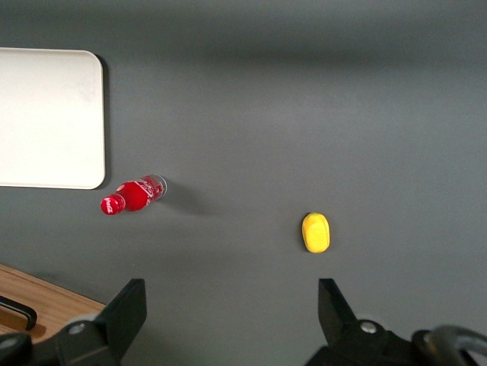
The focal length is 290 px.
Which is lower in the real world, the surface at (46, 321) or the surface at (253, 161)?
the surface at (253, 161)
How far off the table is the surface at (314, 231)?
approx. 4 cm
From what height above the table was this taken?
approx. 59 cm
